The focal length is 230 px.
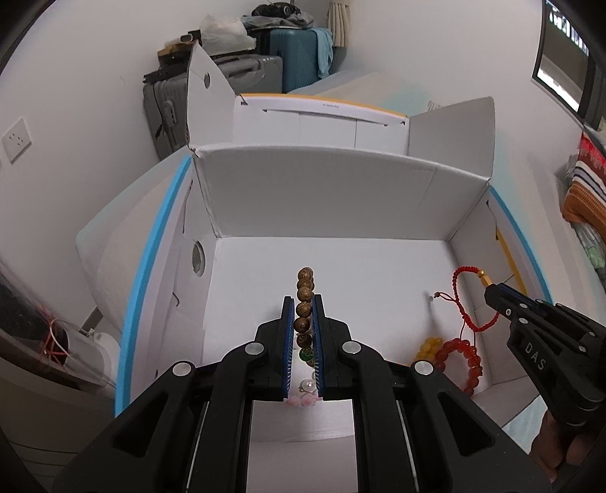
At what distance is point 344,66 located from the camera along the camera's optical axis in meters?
0.950

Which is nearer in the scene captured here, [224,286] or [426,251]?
[224,286]

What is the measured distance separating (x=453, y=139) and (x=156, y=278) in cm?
39.5

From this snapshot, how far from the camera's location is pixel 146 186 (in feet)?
1.106

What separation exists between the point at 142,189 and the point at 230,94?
0.222 m

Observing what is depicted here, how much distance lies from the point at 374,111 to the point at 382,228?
26.2 centimetres

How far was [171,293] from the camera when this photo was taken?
0.139 meters

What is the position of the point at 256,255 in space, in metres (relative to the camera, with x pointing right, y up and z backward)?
(-0.050, -0.006, -0.257)

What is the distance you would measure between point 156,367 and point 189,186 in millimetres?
140

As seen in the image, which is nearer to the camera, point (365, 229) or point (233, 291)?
point (233, 291)

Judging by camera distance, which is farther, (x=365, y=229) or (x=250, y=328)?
(x=365, y=229)

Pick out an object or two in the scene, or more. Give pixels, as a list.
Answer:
- wooden bracelet (304, 300)

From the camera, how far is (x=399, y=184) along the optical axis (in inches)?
8.53

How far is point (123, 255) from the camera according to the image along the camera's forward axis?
0.240m

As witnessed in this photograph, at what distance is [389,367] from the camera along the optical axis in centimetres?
6.4

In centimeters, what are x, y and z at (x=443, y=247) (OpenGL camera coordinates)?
(20.4, 0.3, -28.8)

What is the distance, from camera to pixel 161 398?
48mm

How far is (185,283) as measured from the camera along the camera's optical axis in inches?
6.75
